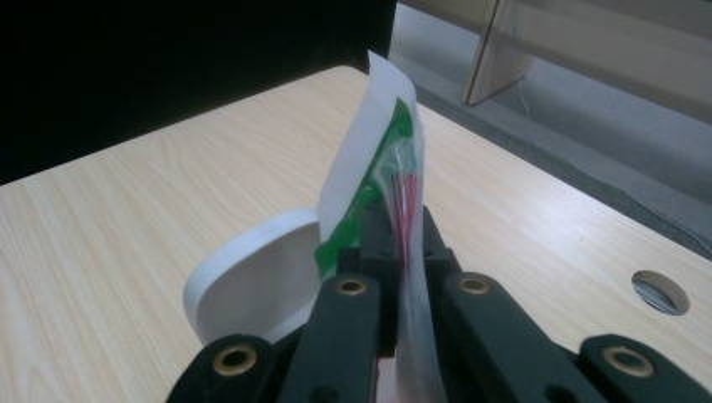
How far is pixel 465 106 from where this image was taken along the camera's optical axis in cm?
179.5

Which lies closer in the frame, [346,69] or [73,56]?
[346,69]

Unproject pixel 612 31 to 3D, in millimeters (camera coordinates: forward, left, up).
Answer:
(1264, -896, 594)

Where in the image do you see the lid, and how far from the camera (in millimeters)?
(252, 286), 154 millimeters

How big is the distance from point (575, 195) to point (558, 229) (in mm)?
69

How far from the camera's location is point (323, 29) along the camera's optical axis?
1178 millimetres

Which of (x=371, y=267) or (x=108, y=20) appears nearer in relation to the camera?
(x=371, y=267)

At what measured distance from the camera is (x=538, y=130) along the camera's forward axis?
1694 mm

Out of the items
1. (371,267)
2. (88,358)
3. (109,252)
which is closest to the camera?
(371,267)

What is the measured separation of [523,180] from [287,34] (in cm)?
87.9

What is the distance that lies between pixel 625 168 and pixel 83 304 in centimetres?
186.6

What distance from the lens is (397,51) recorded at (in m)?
2.173

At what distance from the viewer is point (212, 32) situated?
882 mm

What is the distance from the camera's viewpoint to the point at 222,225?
1.215ft

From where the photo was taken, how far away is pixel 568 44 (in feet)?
4.531

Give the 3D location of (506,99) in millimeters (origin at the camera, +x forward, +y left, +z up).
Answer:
(1864, -772, 519)

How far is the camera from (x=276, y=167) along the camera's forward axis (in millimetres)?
438

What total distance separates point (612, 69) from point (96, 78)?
159.7cm
